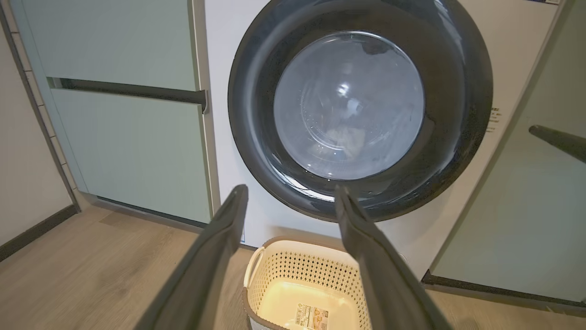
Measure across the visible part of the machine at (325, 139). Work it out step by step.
Real span ≈ 59.6 cm
Opposite edges: (215, 139), (499, 139)
Apparent span = 499 − 215 = 284 px
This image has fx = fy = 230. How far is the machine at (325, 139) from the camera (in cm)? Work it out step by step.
Depth = focal length × real span / apparent span = 230 × 59.6 / 284 = 48.3 cm
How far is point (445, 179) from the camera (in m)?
0.413
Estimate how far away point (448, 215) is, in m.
0.493
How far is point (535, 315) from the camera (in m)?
0.576
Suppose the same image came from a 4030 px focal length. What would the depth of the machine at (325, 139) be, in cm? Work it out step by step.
Depth = focal length × real span / apparent span = 4030 × 59.6 / 284 = 845.7 cm
